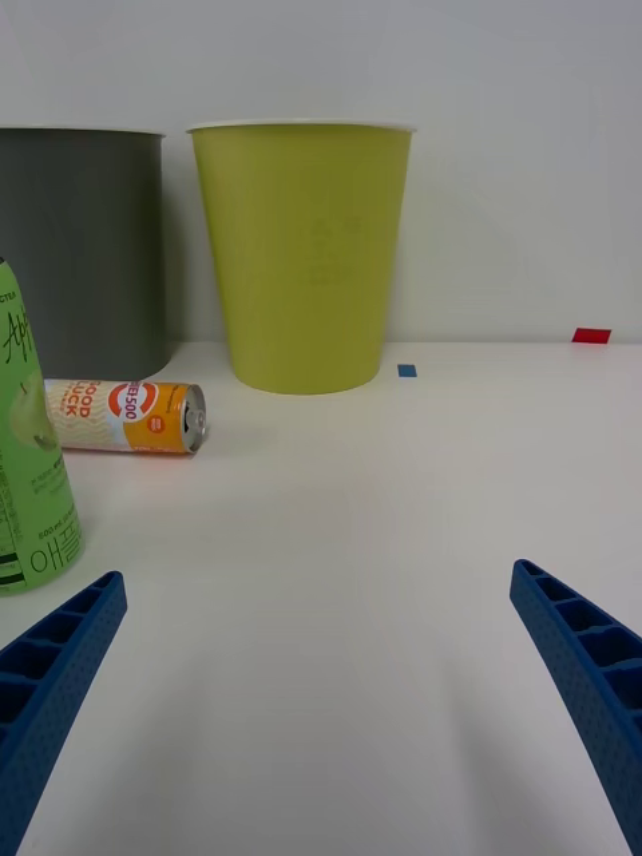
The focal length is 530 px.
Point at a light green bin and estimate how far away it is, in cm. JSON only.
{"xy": [304, 245], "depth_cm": 43.8}
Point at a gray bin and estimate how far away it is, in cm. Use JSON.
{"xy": [83, 236], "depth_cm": 45.1}
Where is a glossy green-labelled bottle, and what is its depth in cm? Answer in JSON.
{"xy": [39, 522], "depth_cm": 26.0}
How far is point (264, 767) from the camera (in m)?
0.19
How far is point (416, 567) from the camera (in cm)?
29.0
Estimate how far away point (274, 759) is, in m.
0.20
